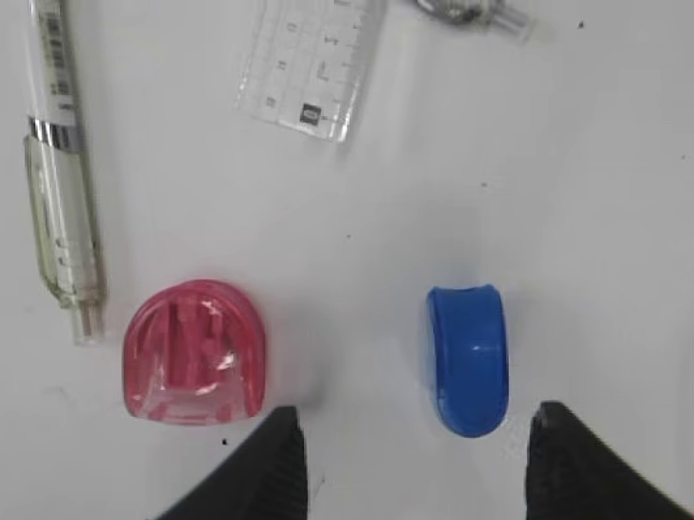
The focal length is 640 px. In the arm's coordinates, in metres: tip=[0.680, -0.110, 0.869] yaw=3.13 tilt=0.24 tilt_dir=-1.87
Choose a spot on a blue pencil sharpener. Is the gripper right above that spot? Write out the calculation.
Blue pencil sharpener: pixel (468, 359)
Going straight down, the gripper lands at: (391, 322)
Offset right in the image ≈ 0.018 m
Offset up in the image ≈ -0.001 m
Image right, in the arm's axes = (cos(yaw), sin(yaw)) = (cos(3.13), sin(3.13)) = (-1.000, 0.012)
Image up, in the arm's axes = (-sin(yaw), cos(yaw)) = (-0.012, -1.000)
Move = offset right · image right + offset up · image up = 0.018 · (-1.000, 0.012) + (-0.001) · (-0.012, -1.000) = (-0.018, 0.001) m
Goal = tip + move = (0.680, -0.110) + (-0.018, 0.001) = (0.662, -0.109) m
Distance to move = √((-0.018)² + 0.001²) = 0.018 m
Lined up (within 0.02 m)? 0.018 < 0.02, so yes
